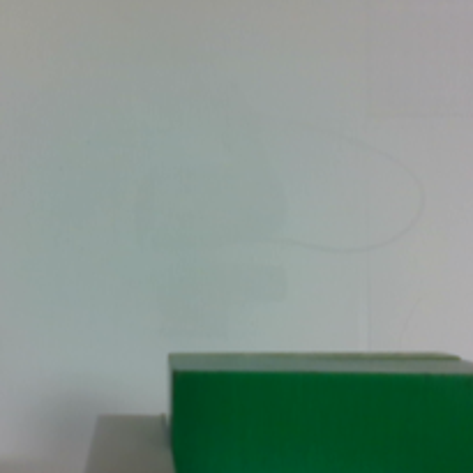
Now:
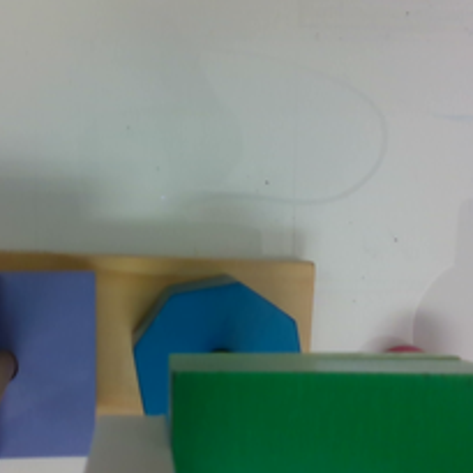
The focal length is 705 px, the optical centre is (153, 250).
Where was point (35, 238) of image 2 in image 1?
out of view
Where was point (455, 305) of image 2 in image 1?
out of view
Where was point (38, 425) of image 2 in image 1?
out of view
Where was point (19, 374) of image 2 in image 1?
out of view
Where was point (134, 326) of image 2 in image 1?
out of view
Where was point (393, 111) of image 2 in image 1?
out of view
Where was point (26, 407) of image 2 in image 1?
out of view
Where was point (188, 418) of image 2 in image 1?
on the gripper
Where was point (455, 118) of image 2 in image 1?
out of view
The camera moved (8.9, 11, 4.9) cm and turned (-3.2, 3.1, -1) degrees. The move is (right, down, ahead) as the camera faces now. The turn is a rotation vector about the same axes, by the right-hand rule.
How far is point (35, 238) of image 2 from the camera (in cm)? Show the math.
In image 1: out of view, so can't triangulate
Estimated depth: about 33.0 cm
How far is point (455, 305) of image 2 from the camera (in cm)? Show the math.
In image 1: out of view, so can't triangulate
Estimated depth: about 34.2 cm
